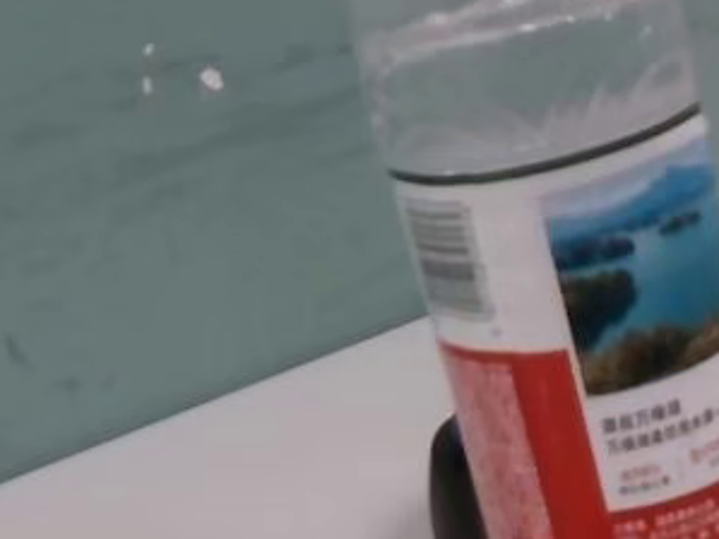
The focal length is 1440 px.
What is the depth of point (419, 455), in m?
0.48
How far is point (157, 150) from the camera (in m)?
0.56
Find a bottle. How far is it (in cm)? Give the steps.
Position in the image: (527, 75)
Edge pixels: (399, 195), (706, 128)
Apparent span = sqrt((706 - 399)**2 + (195 - 128)**2) = 314 px
Actual span ~ 6.0 cm
Distance = focal length * actual span / apparent span = 1440 * 6.0 / 314 = 27.5 cm
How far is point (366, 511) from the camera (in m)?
0.45
